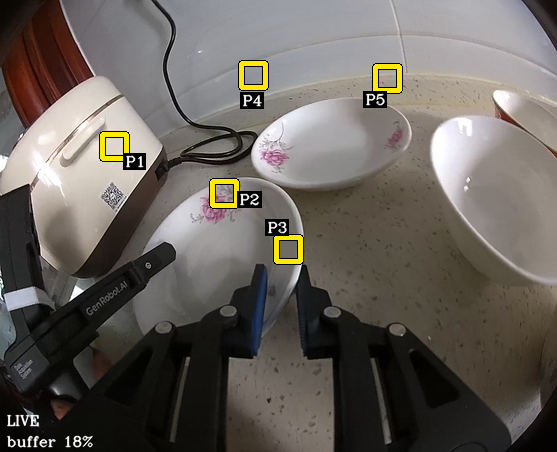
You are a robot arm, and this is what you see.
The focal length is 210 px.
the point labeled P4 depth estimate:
249 mm.
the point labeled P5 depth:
201 mm.
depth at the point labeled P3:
126 mm.
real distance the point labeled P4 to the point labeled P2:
193 mm.
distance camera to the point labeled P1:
193 mm.
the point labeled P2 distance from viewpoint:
179 mm.
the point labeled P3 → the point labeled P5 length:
245 mm.
